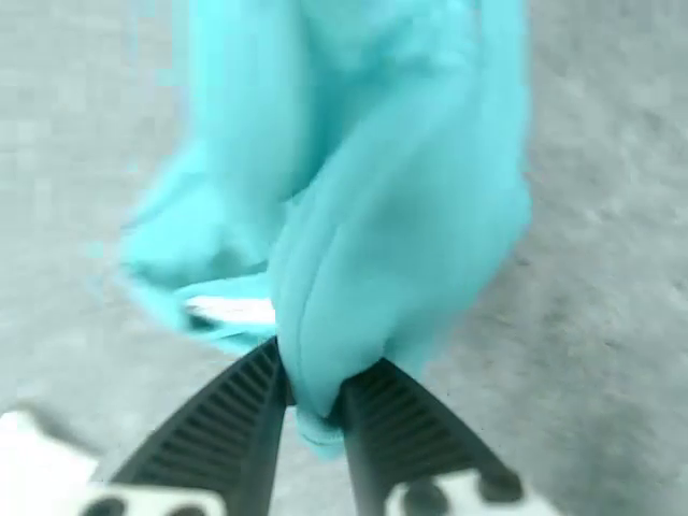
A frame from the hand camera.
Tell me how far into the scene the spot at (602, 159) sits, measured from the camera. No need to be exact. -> Approximately 20 centimetres.
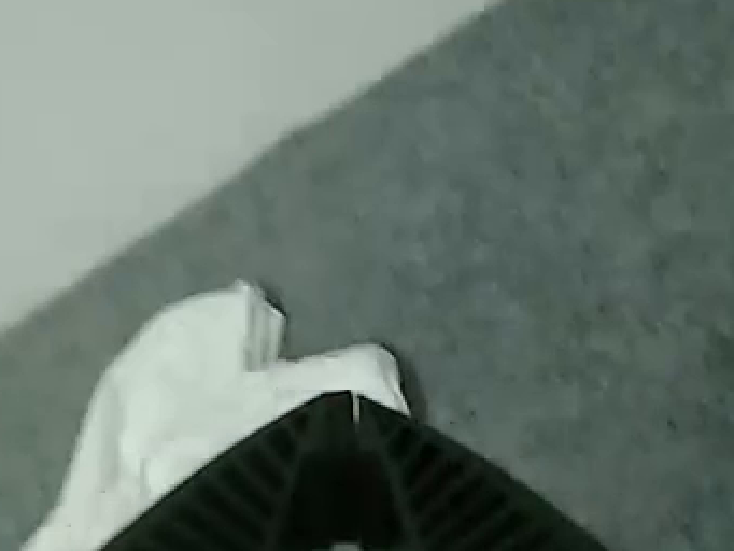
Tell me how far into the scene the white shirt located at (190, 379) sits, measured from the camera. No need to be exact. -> Approximately 50 centimetres.
